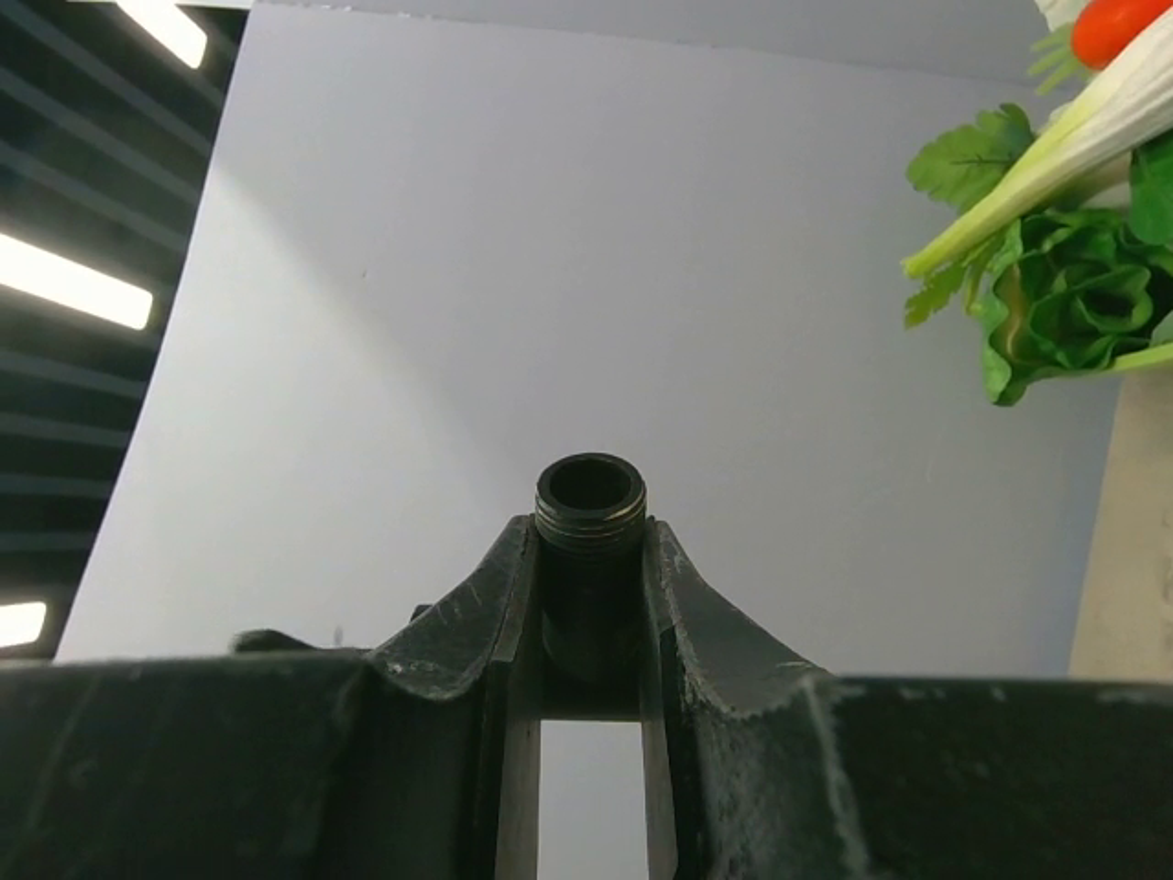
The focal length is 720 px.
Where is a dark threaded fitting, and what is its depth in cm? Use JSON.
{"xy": [592, 495], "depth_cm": 13.6}
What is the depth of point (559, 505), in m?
0.13
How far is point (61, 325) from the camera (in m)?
1.93
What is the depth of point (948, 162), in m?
0.54
